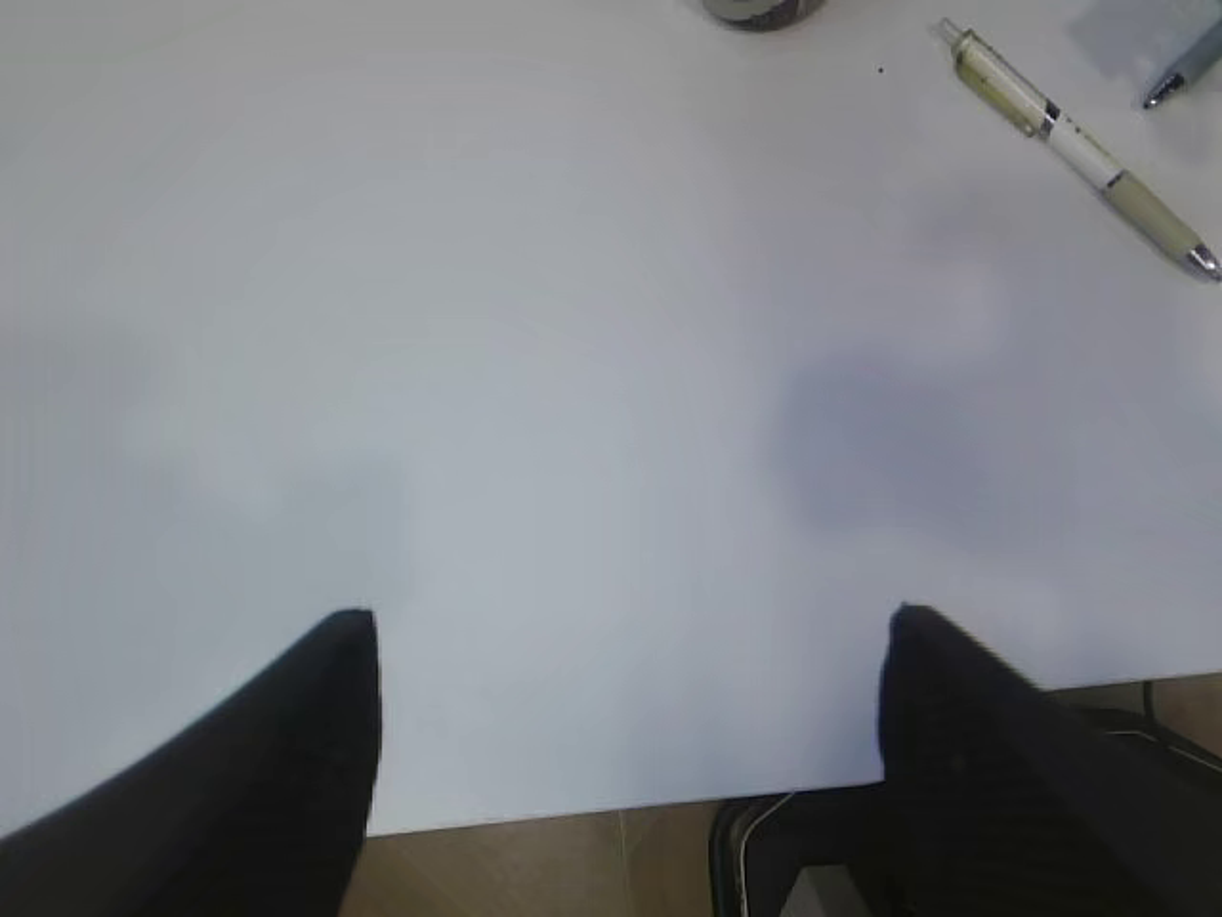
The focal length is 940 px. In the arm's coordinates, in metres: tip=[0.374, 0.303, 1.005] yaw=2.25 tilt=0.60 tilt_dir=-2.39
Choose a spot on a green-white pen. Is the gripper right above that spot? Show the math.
Green-white pen: pixel (982, 67)
Where the gripper would land: (647, 655)
Error right in the picture ≈ 0.134 m
Error up in the picture ≈ 0.233 m
Picture right, in the arm's axes = (cos(yaw), sin(yaw)) = (cos(2.25), sin(2.25)) = (-0.628, 0.778)
Picture up, in the arm's axes = (-sin(yaw), cos(yaw)) = (-0.778, -0.628)
Move = error right · picture right + error up · picture up = 0.134 · (-0.628, 0.778) + 0.233 · (-0.778, -0.628) = (-0.265, -0.042) m
Target = tip + move = (0.374, 0.303) + (-0.265, -0.042) = (0.109, 0.261) m
Length of the move = √((-0.265)² + (-0.042)²) = 0.268 m
Lined up (within 0.02 m)? 0.268 ≥ 0.02, so no
